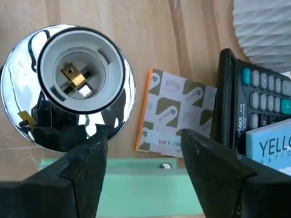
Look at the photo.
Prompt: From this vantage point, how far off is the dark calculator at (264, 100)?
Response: 20.7 cm

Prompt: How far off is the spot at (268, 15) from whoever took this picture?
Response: 19.1 cm

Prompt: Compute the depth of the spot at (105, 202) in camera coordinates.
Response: 12.3 cm

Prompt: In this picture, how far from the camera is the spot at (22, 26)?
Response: 14.2 cm

